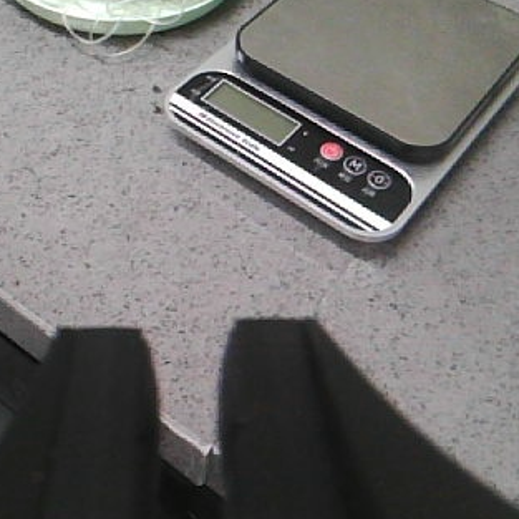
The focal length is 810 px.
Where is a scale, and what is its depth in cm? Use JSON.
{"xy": [349, 97], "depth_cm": 44.4}
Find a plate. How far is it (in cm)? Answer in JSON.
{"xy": [58, 4], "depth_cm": 52.2}
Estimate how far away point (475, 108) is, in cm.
44.1
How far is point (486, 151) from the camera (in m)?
0.470
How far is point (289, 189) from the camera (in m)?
0.418
